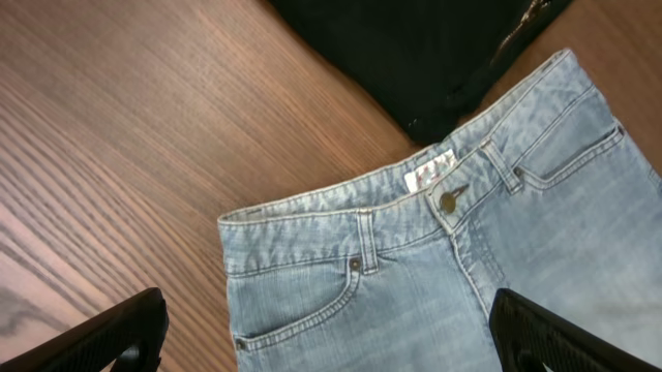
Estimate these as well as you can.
Question: Picture-wise, does getting the black garment at (426, 51) to the waistband at (357, 218) require moving it down or up?
Answer: down

Question: Down or up: in the picture, where is the black garment at (426, 51) compared with the denim at (368, 270)?
Answer: up

Question: Answer right or left: which side of the gripper is the denim at (368, 270) on in the image?
Answer: right

Question: Assuming the gripper stays put, which way should the waistband at (357, 218) be moved to align with it? Answer left or right.
Answer: left

Question: OK, so which way does the black garment at (426, 51) need to be slid to line up with the gripper, left or right in this view?
Answer: left

Question: Would the fingertips overshoot the level of the waistband at (357, 218) were the gripper moved 400 millimeters forward along its axis? True or false?
Answer: true

